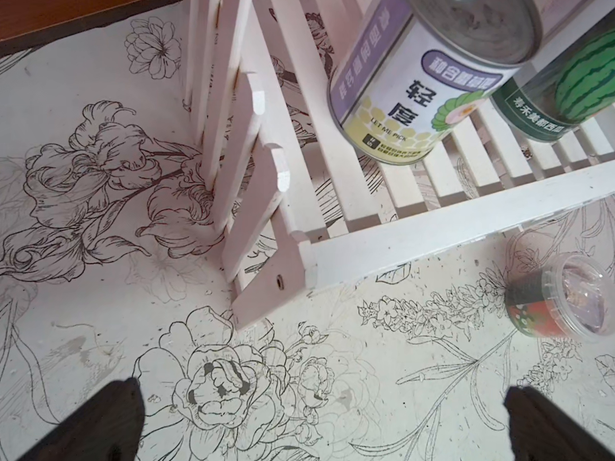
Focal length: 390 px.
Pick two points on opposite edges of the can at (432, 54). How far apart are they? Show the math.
True size ≈ 6.7 cm
Opposite edges: (363, 20), (498, 86)
Size in the image = √((498 − 363)² + (86 − 20)²) = 150 px
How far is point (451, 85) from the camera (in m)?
0.164
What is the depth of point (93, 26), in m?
0.338
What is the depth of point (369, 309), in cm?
32.5
